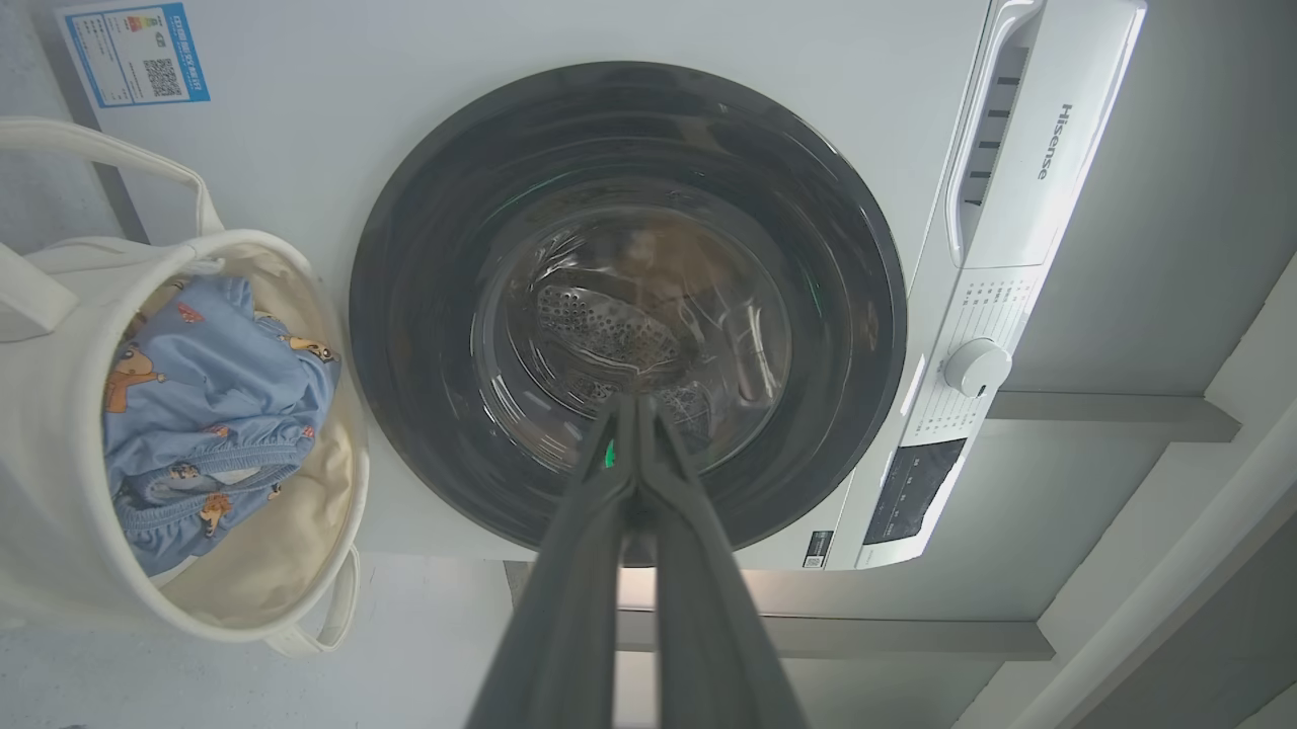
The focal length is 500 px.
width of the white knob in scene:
5 centimetres
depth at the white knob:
46 centimetres
